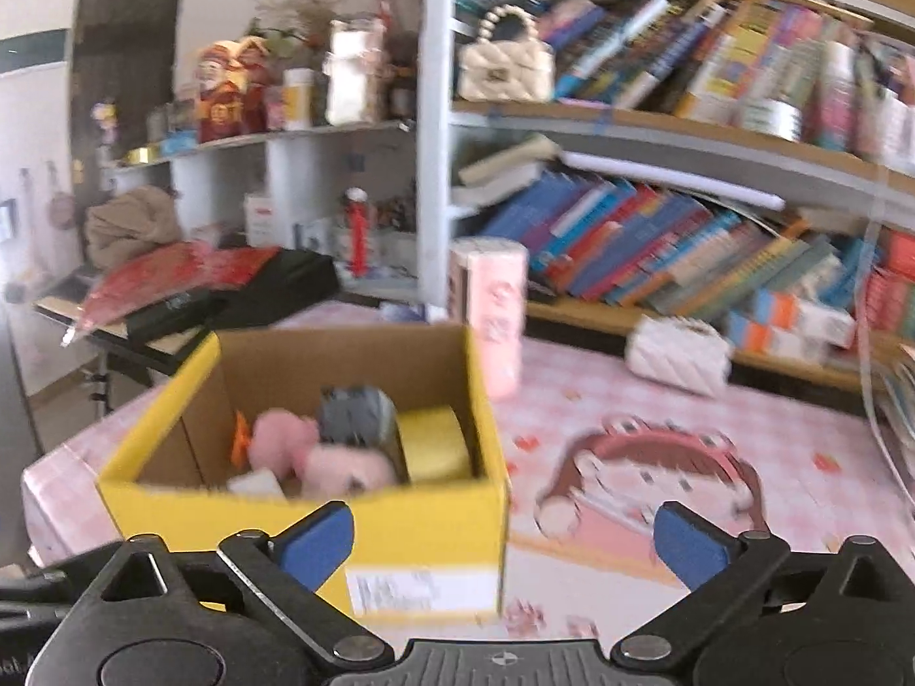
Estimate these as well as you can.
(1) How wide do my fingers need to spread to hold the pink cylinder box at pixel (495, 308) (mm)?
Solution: around 76 mm
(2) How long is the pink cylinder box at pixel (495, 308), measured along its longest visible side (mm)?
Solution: around 141 mm
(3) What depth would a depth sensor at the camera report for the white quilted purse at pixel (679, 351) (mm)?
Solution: around 542 mm
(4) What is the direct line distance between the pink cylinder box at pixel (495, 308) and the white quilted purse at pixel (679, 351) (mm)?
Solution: around 226 mm
